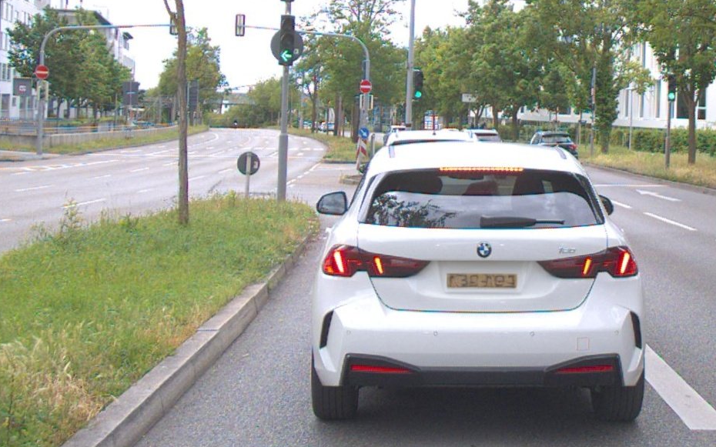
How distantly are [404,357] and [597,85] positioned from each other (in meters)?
59.6

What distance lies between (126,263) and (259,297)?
2.20 m

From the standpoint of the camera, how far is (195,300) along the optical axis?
9.99 m

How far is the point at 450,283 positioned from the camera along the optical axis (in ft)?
20.5

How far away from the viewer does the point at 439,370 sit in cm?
615

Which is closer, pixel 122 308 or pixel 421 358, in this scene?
pixel 421 358

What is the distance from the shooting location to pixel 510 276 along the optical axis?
6.21 m

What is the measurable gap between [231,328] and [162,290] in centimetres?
126

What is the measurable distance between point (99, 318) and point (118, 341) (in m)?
1.08

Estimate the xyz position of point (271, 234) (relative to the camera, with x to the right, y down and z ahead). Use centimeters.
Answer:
(-103, 12, 1500)

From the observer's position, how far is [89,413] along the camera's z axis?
6210 mm

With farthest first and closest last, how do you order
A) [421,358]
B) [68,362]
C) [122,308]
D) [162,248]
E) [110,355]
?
[162,248], [122,308], [110,355], [68,362], [421,358]

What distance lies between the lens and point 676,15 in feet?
123

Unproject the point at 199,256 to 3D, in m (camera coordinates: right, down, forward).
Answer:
(-1.61, 0.31, 12.91)

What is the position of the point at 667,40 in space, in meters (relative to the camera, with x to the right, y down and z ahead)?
(9.89, -5.55, 38.81)

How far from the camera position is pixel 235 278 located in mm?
11167

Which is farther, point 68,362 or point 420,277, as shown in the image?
point 68,362

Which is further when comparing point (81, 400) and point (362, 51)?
point (362, 51)

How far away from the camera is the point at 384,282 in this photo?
6.24 meters

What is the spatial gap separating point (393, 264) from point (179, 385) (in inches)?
67.1

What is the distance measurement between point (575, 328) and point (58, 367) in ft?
8.88

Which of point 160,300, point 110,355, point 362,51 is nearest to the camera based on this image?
point 110,355

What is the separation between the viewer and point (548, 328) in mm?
6140
